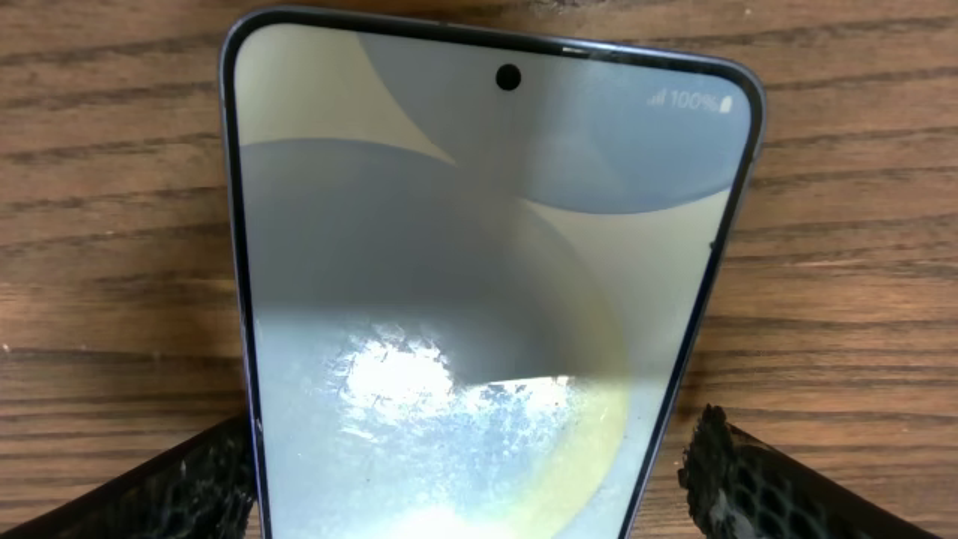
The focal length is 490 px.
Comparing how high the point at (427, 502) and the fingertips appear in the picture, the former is lower.
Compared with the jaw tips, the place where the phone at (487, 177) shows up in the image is higher.
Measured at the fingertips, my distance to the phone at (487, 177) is 5.2cm.
